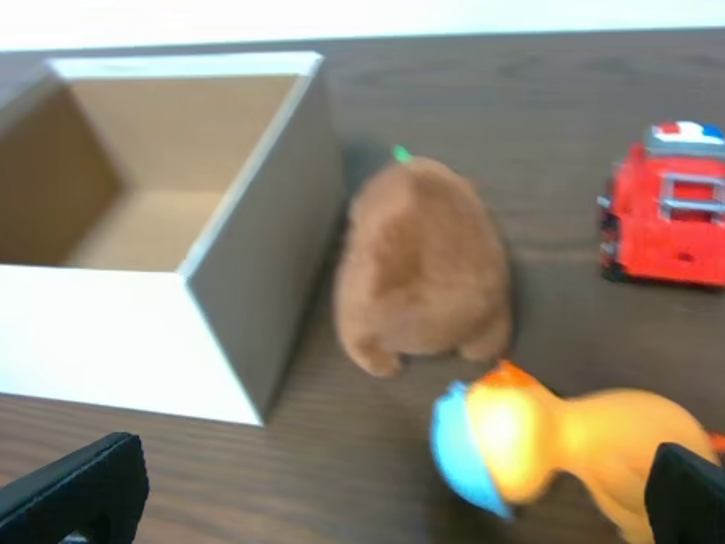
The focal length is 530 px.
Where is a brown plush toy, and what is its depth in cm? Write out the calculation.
Location: (423, 289)
Edge pixels: (339, 271), (502, 246)
Size in the image = √((502 − 339)² + (271 − 246)²) = 165 px
Actual size ≈ 7.5 cm
Depth = focal length × actual size ÷ size in the image = 530 × 7.5 ÷ 165 = 24.1 cm
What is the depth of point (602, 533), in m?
0.207
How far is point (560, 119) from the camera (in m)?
0.416
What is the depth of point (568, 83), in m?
0.456
